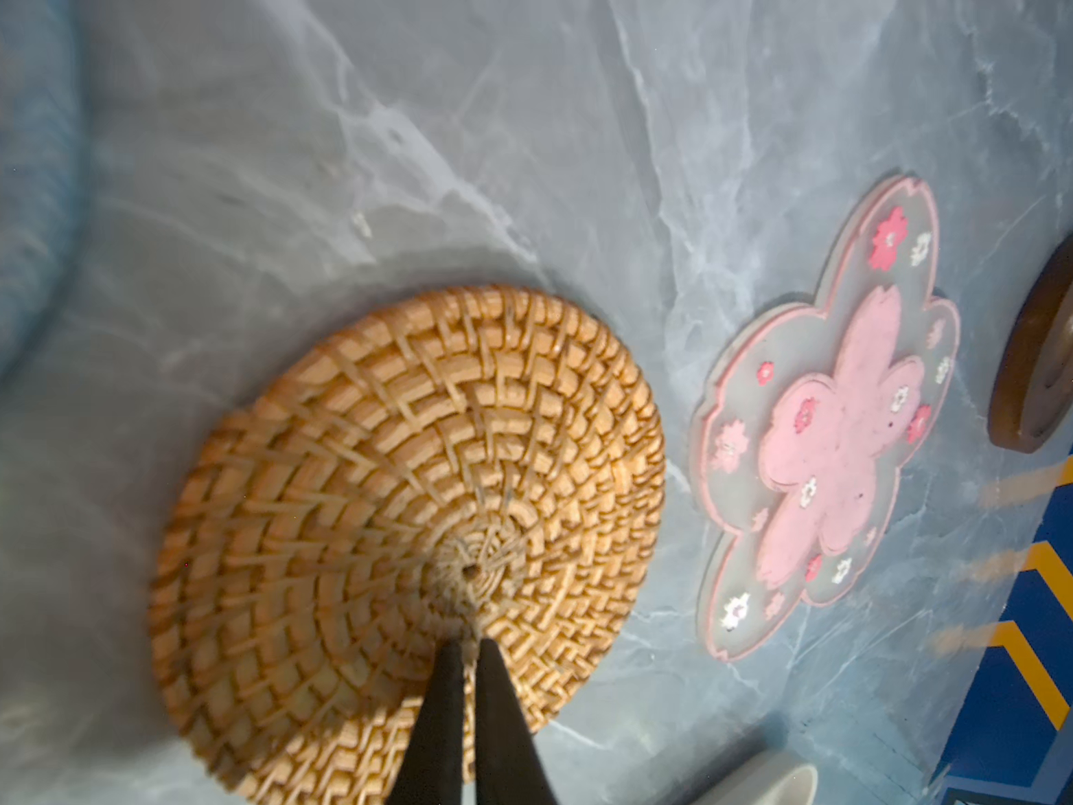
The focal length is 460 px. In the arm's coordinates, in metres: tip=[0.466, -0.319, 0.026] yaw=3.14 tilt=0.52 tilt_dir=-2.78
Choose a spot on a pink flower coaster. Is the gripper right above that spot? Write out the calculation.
Pink flower coaster: at (826, 389)
Going straight down, the gripper lands at: (447, 640)
Gap right in the image ≈ 0.133 m
Gap up in the image ≈ 0.037 m
Image right, in the arm's axes = (cos(yaw), sin(yaw)) = (cos(3.14), sin(3.14)) = (-1.000, 0.002)
Image up, in the arm's axes = (-sin(yaw), cos(yaw)) = (-0.002, -1.000)
Move = gap right · image right + gap up · image up = 0.133 · (-1.000, 0.002) + 0.037 · (-0.002, -1.000) = (-0.133, -0.037) m
Target = tip + move = (0.466, -0.319) + (-0.133, -0.037) = (0.333, -0.356) m
Length of the move = √((-0.133)² + (-0.037)²) = 0.138 m
Lined up (within 0.02 m)? 0.138 ≥ 0.02, so no
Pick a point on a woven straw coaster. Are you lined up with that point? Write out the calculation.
Woven straw coaster: at (428, 495)
Going straight down, the gripper lands at: (447, 640)
Gap right in the image ≈ -0.007 m
Gap up in the image ≈ 0.038 m
Image right, in the arm's axes = (cos(yaw), sin(yaw)) = (cos(3.14), sin(3.14)) = (-1.000, 0.002)
Image up, in the arm's axes = (-sin(yaw), cos(yaw)) = (-0.002, -1.000)
Move = gap right · image right + gap up · image up = -0.007 · (-1.000, 0.002) + 0.038 · (-0.002, -1.000) = (0.007, -0.038) m
Target = tip + move = (0.466, -0.319) + (0.007, -0.038) = (0.473, -0.357) m
Length of the move = √(0.007² + (-0.038)²) = 0.039 m
Lined up (within 0.02 m)? 0.039 ≥ 0.02, so no
